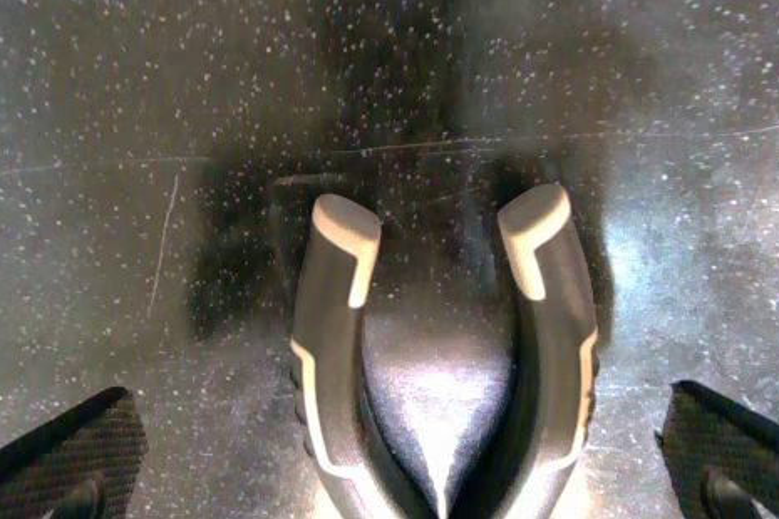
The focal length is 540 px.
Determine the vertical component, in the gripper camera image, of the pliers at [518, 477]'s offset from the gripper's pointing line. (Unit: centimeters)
1.7 down
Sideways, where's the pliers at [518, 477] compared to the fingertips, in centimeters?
2.5 to the right
